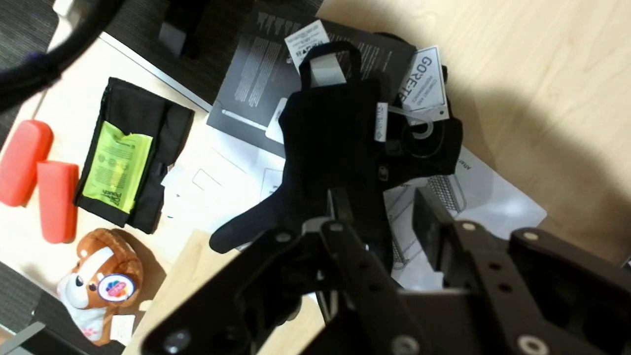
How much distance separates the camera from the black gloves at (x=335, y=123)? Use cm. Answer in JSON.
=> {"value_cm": 28.0}
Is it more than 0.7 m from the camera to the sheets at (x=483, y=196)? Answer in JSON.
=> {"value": false}
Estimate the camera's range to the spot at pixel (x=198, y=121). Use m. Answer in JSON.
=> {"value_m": 0.428}
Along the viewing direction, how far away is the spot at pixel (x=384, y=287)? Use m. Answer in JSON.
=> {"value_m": 0.090}
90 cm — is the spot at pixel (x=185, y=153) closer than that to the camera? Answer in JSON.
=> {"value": true}
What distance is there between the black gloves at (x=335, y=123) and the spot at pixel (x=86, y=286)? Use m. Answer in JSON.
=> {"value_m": 0.343}
